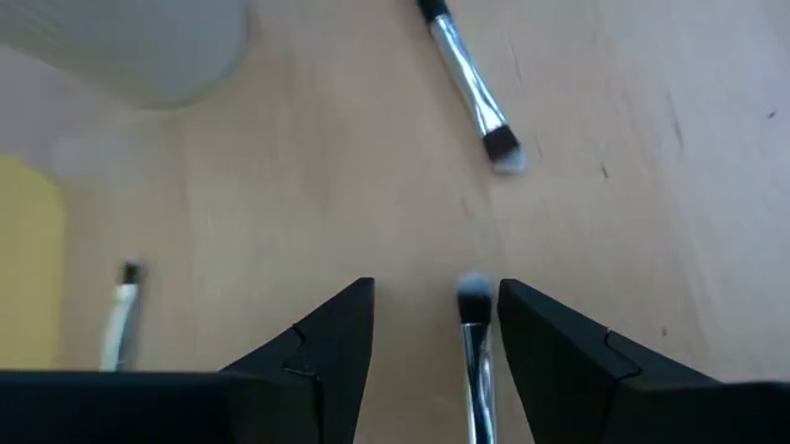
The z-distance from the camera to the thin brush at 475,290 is 11 centimeters.
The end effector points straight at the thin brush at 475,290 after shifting 1 centimeter right and 0 centimeters up.
